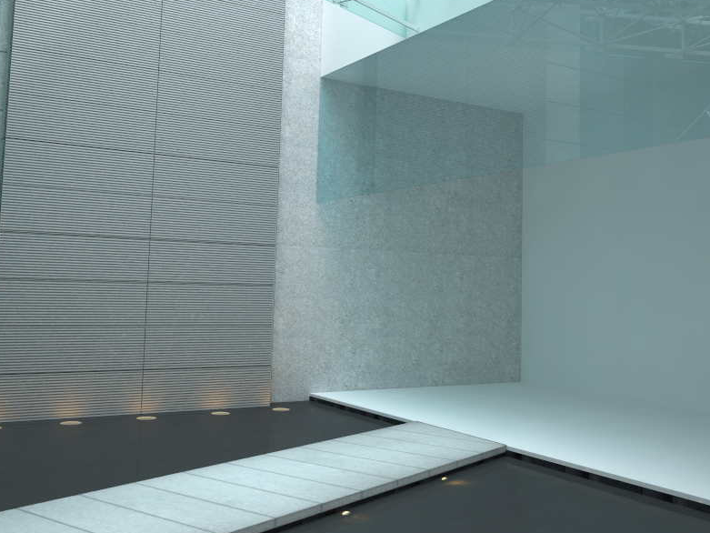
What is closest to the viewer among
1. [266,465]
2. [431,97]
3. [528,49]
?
[266,465]

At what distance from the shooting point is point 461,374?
7512 mm

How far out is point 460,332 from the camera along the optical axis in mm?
7514

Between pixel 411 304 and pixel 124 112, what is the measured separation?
298 cm

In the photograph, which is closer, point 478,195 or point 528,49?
point 528,49

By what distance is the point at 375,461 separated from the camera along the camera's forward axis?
4.12 m

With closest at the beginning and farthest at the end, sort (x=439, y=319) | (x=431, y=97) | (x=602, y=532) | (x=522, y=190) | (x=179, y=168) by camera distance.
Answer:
(x=602, y=532), (x=431, y=97), (x=179, y=168), (x=439, y=319), (x=522, y=190)

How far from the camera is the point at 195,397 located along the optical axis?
6029mm

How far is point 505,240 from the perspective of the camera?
7.81 m

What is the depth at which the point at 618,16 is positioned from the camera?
3970mm

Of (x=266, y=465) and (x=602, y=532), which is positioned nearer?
(x=602, y=532)

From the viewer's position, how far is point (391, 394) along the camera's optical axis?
674 cm

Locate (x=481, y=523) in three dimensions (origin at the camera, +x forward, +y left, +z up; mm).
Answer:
(3284, -507, -1025)

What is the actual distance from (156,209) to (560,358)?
3.87 meters

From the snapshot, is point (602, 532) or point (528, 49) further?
point (528, 49)

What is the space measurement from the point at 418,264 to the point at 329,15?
2.32m

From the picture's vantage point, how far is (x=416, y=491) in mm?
3777

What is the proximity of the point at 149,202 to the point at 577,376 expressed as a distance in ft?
13.1

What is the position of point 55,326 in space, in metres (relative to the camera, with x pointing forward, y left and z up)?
(5.55, 2.02, -0.40)

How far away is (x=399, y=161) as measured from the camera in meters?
5.68

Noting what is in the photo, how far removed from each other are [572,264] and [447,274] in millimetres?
1140

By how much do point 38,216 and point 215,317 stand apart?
1.45 m

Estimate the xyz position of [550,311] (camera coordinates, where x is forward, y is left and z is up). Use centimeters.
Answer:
(755, -184, -42)
